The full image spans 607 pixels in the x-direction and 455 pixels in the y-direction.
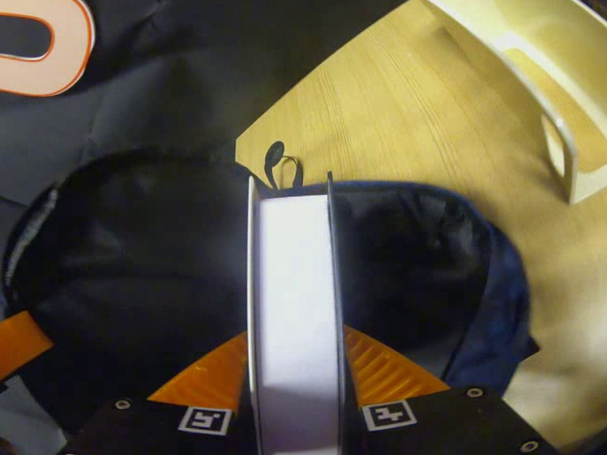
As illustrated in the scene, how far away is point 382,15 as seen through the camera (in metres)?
0.404

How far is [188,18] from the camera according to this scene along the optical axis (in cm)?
29.3

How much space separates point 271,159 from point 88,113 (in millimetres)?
361

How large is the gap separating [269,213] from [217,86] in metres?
0.427

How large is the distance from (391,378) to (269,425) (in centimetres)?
5.2

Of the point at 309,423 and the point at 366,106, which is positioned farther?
the point at 366,106

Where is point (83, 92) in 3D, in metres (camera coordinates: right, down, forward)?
(-0.365, -0.247, 0.350)

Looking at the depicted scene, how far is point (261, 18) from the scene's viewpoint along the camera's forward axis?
337 mm

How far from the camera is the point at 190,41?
0.332 meters

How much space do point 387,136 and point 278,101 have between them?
280 mm

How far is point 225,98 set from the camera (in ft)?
1.577

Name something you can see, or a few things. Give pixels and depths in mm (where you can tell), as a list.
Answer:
- bag (133, 259)
- bookshelf (574, 72)
- book (293, 307): 117 mm

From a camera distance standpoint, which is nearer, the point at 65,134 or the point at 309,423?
the point at 309,423

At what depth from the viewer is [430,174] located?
0.306 m

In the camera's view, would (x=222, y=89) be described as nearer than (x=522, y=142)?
No

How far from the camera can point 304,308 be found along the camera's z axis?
0.116 m

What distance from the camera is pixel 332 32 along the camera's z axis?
40.3 cm

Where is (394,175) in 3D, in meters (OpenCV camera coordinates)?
(0.109, -0.068, 0.340)
